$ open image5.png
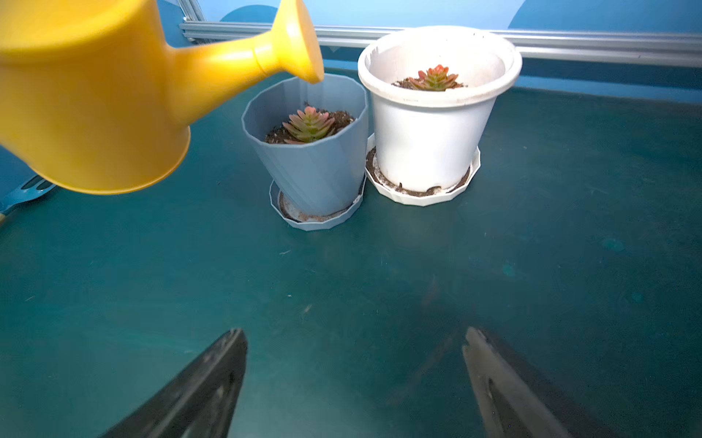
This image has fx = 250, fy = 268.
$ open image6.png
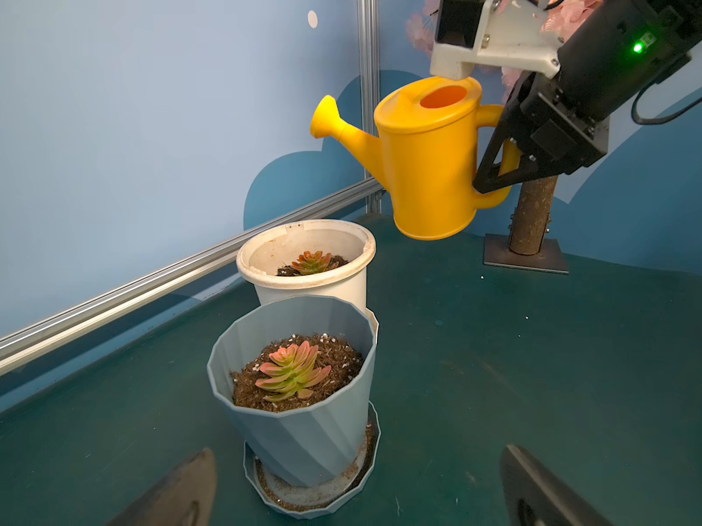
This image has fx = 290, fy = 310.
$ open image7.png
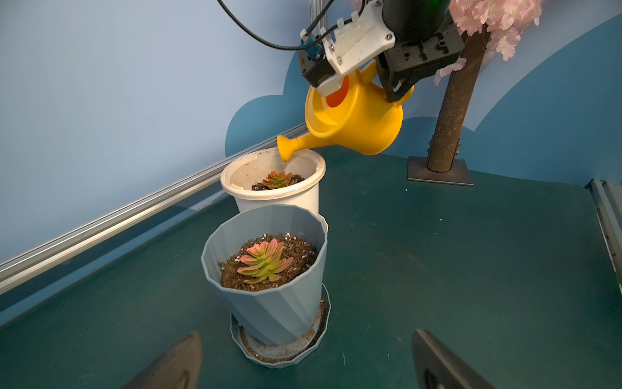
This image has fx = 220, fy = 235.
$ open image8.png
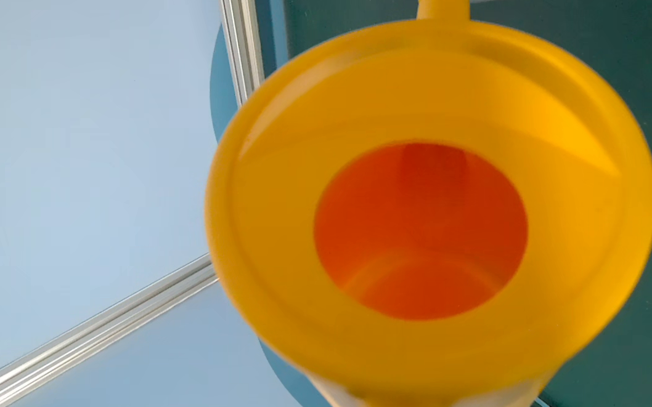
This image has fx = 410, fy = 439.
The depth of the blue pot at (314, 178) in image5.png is 267 millimeters.
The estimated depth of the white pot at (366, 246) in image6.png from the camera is 338 millimeters.
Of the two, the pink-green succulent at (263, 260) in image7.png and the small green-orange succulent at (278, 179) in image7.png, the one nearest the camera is the pink-green succulent.
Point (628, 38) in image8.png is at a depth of 241 millimeters.
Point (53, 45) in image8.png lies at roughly 466 millimeters from the camera.
